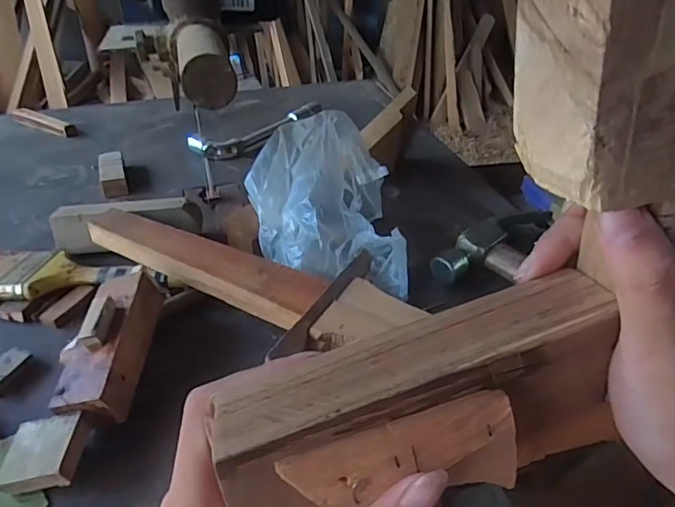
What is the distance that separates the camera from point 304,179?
429mm

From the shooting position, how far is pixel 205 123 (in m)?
0.762

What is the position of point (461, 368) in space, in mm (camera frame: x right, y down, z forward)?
(45, 42, 186)

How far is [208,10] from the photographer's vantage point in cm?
28.4

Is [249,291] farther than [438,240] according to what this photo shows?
No

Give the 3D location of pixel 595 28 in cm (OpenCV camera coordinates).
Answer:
(6.8, -5.9, 13.4)

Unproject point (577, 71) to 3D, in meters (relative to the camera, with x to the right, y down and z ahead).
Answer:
(0.067, -0.051, 0.143)

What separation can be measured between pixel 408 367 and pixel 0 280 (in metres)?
0.362

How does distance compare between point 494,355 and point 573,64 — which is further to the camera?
point 494,355

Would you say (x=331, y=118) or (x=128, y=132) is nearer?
(x=331, y=118)

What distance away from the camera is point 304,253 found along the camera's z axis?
39.9 cm

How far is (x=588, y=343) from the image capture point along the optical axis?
20.4 centimetres

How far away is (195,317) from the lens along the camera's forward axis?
1.238ft

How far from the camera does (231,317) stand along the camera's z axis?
0.383m

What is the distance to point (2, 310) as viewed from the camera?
1.282 ft

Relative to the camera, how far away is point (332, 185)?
16.73 inches

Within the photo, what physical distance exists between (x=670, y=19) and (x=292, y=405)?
162mm

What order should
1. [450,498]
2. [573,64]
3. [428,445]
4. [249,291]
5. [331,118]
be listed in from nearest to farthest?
[573,64]
[428,445]
[249,291]
[331,118]
[450,498]

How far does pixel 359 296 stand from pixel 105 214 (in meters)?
0.232

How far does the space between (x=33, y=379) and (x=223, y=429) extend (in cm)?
24.5

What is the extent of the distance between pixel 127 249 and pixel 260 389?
26.9 cm

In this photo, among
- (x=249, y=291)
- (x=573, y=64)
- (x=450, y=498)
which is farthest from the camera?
(x=450, y=498)

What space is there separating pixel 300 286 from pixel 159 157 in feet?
1.197
